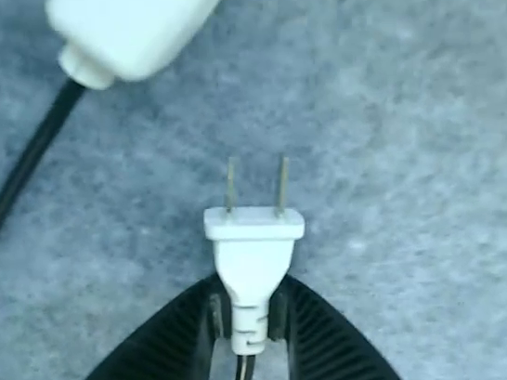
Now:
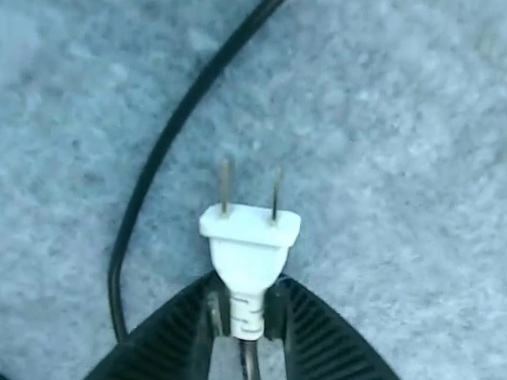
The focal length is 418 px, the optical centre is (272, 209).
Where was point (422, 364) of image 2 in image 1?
out of view
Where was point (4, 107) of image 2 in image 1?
out of view
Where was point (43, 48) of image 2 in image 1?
out of view
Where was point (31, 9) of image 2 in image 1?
out of view
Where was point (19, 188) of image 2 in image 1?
out of view
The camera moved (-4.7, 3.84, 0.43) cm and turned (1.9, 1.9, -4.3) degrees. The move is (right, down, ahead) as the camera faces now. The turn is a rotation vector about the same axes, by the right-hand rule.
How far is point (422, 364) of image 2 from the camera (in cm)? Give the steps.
In image 1: out of view, so can't triangulate
Depth ≈ 13.3 cm
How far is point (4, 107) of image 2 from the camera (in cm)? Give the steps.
In image 1: out of view, so can't triangulate
Depth ≈ 10.4 cm
